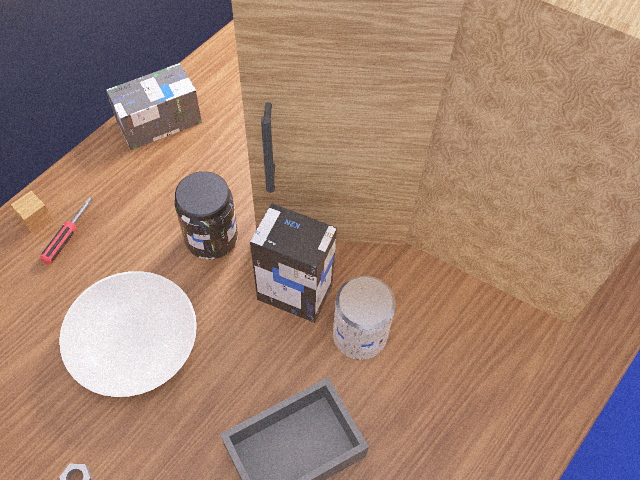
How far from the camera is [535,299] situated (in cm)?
99.9

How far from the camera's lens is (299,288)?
92.3 centimetres

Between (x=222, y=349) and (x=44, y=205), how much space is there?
1.106 ft

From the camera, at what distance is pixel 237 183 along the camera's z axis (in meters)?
1.11

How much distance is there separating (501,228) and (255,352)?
36.1 cm

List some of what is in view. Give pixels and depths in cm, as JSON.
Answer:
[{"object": "jar", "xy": [206, 215], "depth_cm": 94.2}, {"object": "block", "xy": [31, 211], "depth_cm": 103.5}]

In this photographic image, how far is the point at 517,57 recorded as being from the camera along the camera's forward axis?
2.273 ft

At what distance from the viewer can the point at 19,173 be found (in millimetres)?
1399

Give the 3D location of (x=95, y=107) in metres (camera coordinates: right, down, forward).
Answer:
(-0.455, -0.269, 1.468)

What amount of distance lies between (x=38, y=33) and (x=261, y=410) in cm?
76.7

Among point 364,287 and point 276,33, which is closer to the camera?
point 276,33

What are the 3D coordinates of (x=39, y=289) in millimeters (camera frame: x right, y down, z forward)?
(-392, 69, 1013)

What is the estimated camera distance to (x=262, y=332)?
0.99m

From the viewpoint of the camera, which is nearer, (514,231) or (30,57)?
(514,231)

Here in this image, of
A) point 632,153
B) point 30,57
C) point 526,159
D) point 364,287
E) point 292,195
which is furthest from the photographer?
point 30,57

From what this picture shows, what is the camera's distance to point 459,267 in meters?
1.04

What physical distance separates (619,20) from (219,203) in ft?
1.73

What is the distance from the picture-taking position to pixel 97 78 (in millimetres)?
1423
